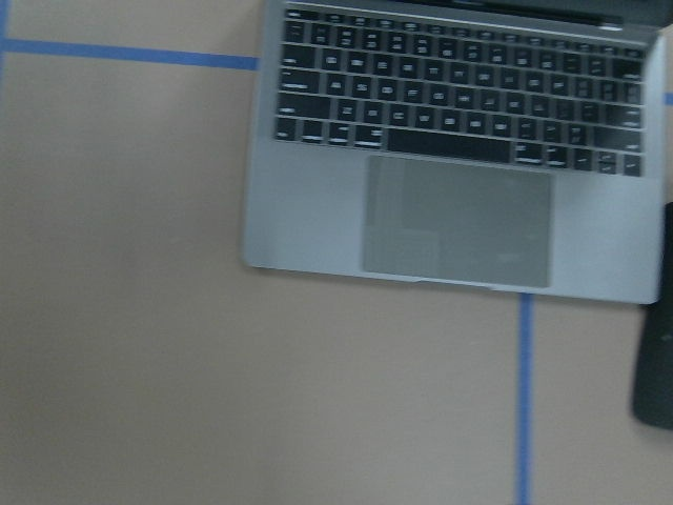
### the keyboard, width
In cm, please.
10.3 centimeters

### How long is the keyboard in cm?
27.4 centimeters

### How far is the keyboard from me, looking through this camera in cm?
36.4 centimeters

